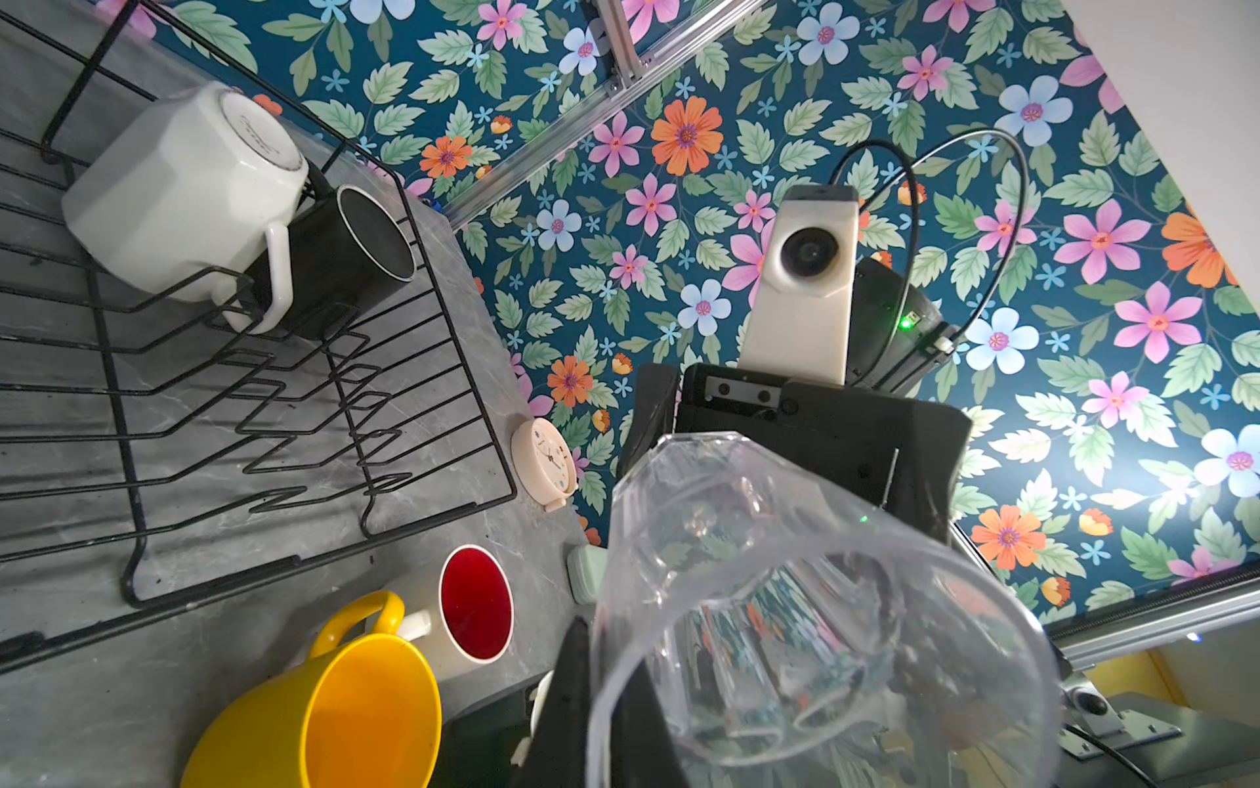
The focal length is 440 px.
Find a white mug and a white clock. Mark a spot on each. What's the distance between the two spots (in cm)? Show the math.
White mug: at (190, 195), depth: about 24.4 cm
White clock: at (540, 452), depth: about 66.0 cm
Gap in the image plane: about 22.4 cm
Depth gap = 66.0 - 24.4 = 41.6 cm
Total distance = sqrt(gap in the image plane^2 + depth gap^2) = sqrt(22.4^2 + 41.6^2) = 47.2 cm
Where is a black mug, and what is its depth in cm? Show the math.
Pixel: (352, 261)
Edge pixels: (319, 339), (370, 196)
Span in pixels = sqrt((370 - 319)^2 + (339 - 196)^2) = 152 px
True span: about 11.9 cm
Distance from the camera = focal length * true span / span in pixels = 440 * 11.9 / 152 = 34.4 cm
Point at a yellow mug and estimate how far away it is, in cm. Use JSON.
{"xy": [343, 723], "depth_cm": 26.6}
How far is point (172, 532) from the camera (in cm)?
26.0
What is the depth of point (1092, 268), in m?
0.608
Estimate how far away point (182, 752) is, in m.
0.224
